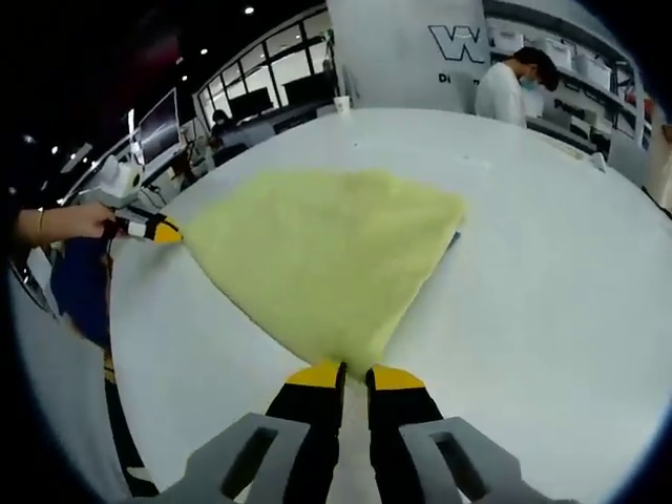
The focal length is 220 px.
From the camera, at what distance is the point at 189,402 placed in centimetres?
12.0

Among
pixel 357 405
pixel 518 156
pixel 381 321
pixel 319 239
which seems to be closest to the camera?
pixel 357 405

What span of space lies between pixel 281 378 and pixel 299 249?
0.403ft

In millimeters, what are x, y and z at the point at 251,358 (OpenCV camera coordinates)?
(-70, 73, 147)

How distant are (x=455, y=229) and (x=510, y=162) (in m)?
0.302

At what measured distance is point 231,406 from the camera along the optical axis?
119 mm

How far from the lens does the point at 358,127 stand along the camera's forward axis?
59.0 cm

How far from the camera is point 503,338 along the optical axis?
121 millimetres

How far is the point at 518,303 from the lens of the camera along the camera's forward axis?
0.135 meters

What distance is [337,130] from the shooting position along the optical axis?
0.599 meters

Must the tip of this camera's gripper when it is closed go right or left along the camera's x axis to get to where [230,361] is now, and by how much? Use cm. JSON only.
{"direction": "left", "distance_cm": 10.0}

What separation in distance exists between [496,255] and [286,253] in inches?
8.01

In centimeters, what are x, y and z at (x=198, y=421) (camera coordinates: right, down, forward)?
(-11.1, 12.2, 10.9)

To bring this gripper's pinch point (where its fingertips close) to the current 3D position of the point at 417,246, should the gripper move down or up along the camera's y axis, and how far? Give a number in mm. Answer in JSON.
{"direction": "up", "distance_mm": 69}

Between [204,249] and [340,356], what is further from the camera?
[204,249]

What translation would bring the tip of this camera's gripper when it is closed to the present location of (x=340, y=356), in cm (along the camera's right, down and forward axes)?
(-1.3, 0.6, 0.8)

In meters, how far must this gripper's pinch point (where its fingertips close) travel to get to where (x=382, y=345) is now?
0.016

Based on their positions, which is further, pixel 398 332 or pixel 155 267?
pixel 155 267

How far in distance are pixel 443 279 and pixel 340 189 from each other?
0.178 metres

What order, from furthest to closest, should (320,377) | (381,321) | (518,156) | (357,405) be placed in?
1. (518,156)
2. (381,321)
3. (357,405)
4. (320,377)

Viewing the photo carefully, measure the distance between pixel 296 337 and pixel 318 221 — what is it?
0.133 m

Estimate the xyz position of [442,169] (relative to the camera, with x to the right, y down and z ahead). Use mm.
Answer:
(156, -146, 306)

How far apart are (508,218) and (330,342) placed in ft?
0.767

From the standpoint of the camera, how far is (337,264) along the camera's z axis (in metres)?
0.189

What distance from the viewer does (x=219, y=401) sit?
12.2 cm

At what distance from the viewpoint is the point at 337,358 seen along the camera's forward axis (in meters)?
0.135

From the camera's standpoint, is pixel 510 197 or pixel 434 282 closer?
pixel 434 282
